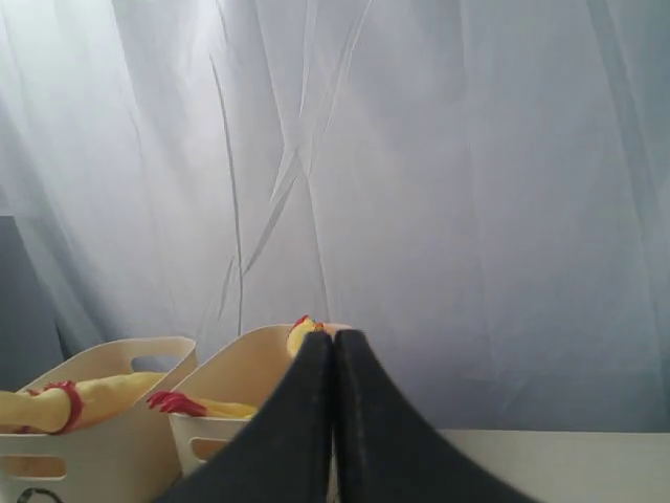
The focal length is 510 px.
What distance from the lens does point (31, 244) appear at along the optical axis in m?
1.073

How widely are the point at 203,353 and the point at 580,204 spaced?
651 mm

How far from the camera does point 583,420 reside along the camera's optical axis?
0.756 m

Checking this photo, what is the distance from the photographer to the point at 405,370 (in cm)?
81.5

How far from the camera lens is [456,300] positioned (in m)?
0.769

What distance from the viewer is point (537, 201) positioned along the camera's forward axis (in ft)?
2.323

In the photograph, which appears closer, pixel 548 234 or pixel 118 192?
pixel 548 234

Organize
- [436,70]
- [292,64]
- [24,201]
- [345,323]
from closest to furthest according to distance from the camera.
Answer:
[436,70]
[292,64]
[345,323]
[24,201]

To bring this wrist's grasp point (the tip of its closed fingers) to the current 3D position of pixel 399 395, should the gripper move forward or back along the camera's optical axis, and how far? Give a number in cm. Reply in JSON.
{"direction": "back", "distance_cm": 3.3}

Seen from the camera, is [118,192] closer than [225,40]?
No

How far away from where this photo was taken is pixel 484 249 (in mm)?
742

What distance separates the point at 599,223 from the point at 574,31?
0.817 ft

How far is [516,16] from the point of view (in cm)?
66.7

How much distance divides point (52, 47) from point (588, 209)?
0.871m

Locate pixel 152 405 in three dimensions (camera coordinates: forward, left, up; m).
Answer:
(0.530, 0.184, -0.179)

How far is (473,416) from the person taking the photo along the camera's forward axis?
800 mm

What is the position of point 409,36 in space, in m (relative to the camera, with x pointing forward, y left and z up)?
(0.707, -0.104, 0.263)

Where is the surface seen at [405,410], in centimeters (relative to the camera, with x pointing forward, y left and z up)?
(8.2, -1.1, -2.9)

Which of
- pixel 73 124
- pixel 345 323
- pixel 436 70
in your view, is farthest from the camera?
pixel 73 124

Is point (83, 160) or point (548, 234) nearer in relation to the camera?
point (548, 234)

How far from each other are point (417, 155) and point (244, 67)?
292 mm

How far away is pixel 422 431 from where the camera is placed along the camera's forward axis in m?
0.075

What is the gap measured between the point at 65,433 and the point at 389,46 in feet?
1.978

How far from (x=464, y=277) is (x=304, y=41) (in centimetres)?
41.4

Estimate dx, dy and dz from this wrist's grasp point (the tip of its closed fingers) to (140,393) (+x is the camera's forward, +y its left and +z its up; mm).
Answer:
(462, 215, -152)

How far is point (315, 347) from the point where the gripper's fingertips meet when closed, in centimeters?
1.7

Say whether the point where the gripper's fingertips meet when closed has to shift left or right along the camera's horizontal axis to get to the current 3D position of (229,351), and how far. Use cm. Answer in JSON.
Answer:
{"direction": "left", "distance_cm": 13.7}
